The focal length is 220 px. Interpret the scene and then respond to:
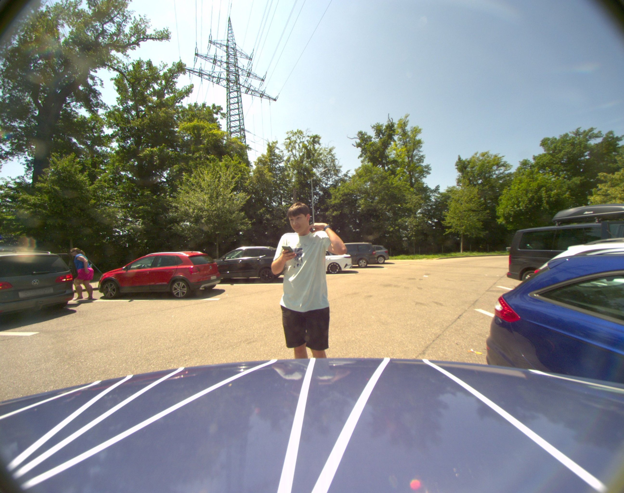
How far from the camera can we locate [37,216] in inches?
434

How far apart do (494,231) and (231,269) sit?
43.1 m

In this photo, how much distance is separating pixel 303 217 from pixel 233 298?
72.2 ft

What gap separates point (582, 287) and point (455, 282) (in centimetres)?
850

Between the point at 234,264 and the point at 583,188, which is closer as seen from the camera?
the point at 234,264

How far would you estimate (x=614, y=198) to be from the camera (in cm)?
1360

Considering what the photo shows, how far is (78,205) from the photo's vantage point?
11659mm

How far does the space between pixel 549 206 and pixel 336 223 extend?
22533 mm

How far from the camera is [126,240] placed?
19.0 m

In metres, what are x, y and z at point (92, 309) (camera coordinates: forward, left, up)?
(6.47, 6.52, -1.78)

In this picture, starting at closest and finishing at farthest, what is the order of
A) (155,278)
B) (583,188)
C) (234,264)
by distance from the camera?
(155,278)
(234,264)
(583,188)

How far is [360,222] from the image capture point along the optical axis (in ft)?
95.8

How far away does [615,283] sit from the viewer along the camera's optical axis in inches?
52.3

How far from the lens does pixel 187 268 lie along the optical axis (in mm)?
6930

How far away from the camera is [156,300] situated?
741cm

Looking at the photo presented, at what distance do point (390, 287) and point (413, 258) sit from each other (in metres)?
14.5

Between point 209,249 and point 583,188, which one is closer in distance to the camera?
point 209,249

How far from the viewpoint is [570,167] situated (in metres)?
44.9

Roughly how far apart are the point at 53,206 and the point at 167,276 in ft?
32.8

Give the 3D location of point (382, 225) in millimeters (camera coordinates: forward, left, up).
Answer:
(26871, -8531, 2901)

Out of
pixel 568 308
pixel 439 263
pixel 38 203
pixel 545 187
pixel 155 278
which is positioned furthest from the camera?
pixel 545 187

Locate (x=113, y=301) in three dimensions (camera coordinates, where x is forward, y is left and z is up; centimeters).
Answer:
(708, 646, -170)

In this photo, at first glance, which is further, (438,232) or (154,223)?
(438,232)
